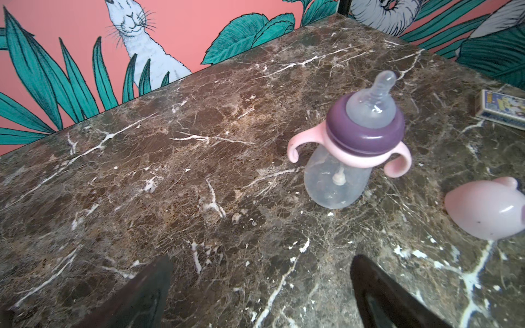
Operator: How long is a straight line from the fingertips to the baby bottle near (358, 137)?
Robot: From the fingertips, the distance to the baby bottle near (358, 137) comes to 4.9 in.
